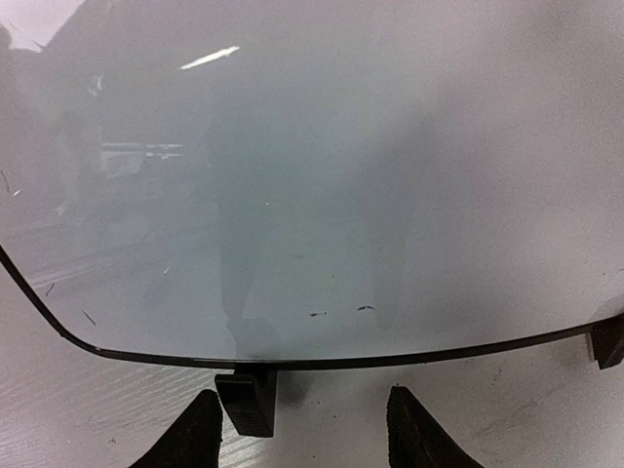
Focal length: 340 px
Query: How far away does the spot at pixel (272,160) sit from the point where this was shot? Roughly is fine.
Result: Roughly 6 cm from the viewpoint.
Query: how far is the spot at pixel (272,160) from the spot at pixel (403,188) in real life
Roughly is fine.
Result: The distance is about 3 cm.
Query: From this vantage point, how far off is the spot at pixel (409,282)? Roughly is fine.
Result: 9 cm or so.
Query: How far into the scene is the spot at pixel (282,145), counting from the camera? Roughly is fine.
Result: I'd estimate 6 cm.
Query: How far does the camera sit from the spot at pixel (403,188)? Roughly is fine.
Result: Somewhere near 7 cm.
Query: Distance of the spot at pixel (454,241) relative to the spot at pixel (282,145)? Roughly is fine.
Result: Close to 5 cm.
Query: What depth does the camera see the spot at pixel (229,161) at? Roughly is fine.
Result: Roughly 6 cm from the viewpoint.
